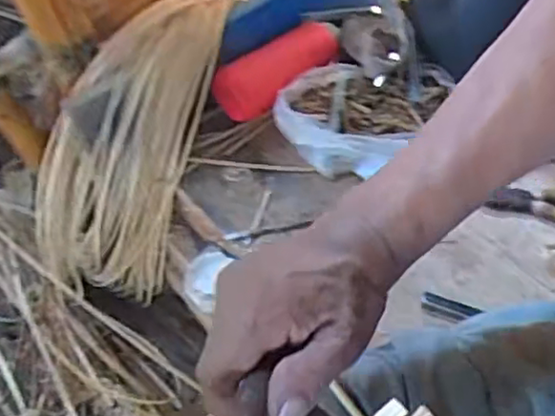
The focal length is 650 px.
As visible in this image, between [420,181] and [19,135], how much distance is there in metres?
0.487

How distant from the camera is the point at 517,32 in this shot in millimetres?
343

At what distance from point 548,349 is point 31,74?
1.774ft

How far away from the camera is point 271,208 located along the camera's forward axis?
606mm

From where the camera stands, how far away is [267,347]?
0.926 ft

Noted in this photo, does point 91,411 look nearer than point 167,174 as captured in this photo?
No

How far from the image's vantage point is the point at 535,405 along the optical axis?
34.3 cm

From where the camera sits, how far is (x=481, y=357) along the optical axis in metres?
0.376

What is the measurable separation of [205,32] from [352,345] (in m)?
0.417

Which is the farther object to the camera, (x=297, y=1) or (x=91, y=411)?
(x=91, y=411)

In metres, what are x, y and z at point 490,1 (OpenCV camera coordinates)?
(0.195, -0.189, 0.583)

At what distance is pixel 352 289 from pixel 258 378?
5.9cm

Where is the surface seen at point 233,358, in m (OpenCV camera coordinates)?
(-0.018, 0.064, 0.279)

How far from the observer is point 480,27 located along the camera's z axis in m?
0.614

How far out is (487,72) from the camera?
344mm

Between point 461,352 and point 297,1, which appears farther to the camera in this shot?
point 297,1

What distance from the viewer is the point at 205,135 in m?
0.667

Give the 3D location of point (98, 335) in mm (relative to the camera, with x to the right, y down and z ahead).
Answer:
(-211, 154, 807)

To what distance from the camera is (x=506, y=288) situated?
0.528 metres

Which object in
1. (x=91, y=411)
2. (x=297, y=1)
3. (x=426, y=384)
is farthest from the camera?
(x=91, y=411)

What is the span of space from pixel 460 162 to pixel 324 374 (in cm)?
13.2

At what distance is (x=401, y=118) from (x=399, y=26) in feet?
0.313

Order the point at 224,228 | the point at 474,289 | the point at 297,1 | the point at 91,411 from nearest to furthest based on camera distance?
the point at 474,289, the point at 224,228, the point at 297,1, the point at 91,411
